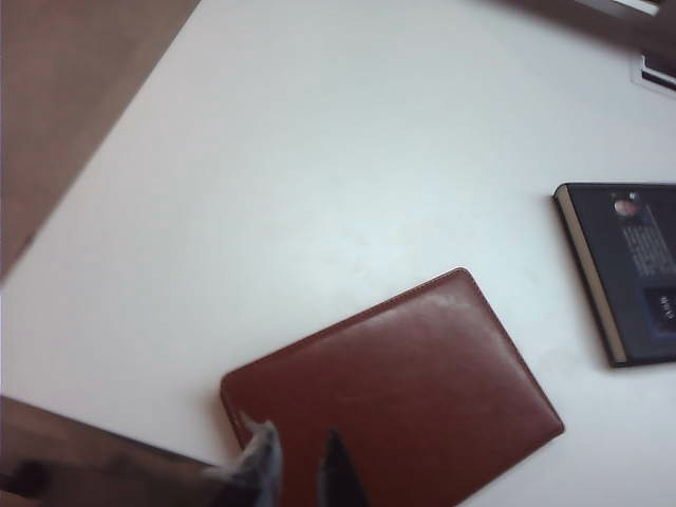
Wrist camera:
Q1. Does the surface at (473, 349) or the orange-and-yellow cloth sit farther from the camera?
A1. This photo doesn't show any orange-and-yellow cloth.

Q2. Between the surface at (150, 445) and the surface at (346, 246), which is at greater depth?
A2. the surface at (346, 246)

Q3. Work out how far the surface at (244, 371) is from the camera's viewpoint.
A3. ~33.2 cm

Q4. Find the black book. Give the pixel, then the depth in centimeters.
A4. (634, 263), 44.5 cm

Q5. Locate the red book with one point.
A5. (400, 390)

